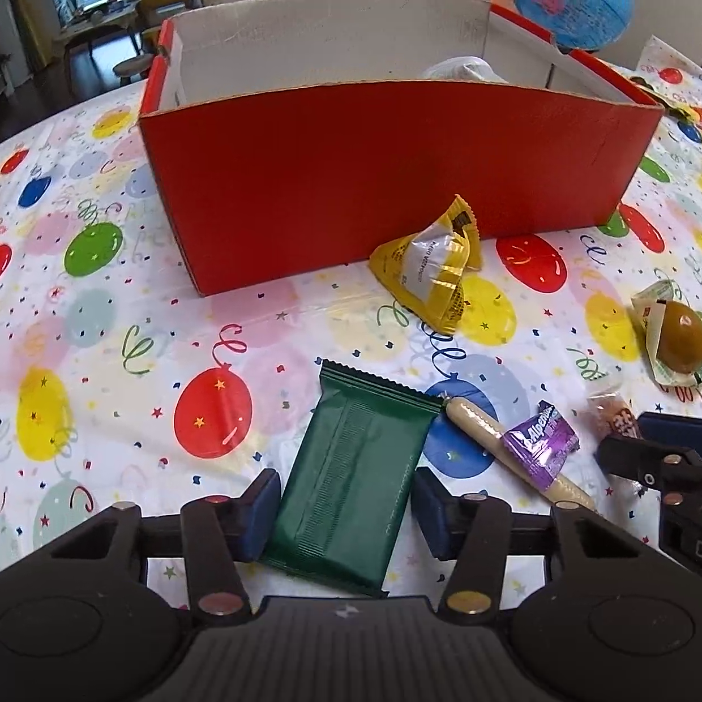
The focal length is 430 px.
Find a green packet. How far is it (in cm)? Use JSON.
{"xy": [357, 458], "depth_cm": 15.3}
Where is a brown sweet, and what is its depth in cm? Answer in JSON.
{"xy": [681, 346], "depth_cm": 17.8}
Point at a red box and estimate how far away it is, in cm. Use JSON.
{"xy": [298, 144], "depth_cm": 14.5}
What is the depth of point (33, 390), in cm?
18.2
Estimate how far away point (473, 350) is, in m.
0.199
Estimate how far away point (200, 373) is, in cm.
19.0
